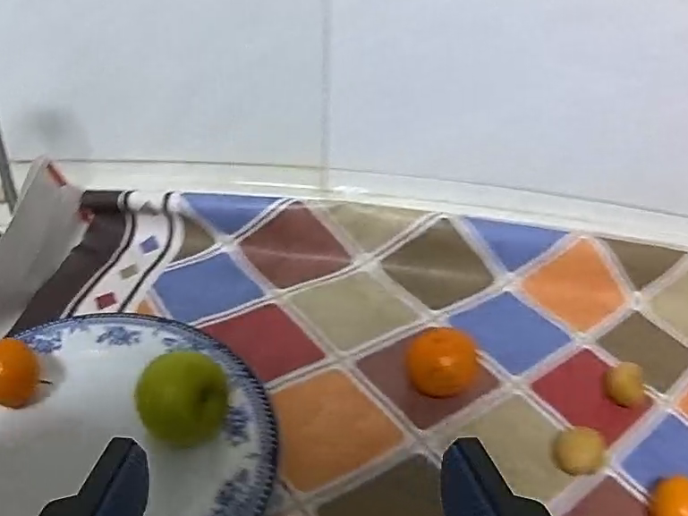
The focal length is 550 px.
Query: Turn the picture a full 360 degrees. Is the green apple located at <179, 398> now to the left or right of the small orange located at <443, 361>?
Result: Left.
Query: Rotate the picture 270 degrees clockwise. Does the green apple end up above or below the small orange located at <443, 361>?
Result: Below.
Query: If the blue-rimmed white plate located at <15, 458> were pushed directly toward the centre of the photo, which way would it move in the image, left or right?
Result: Right.
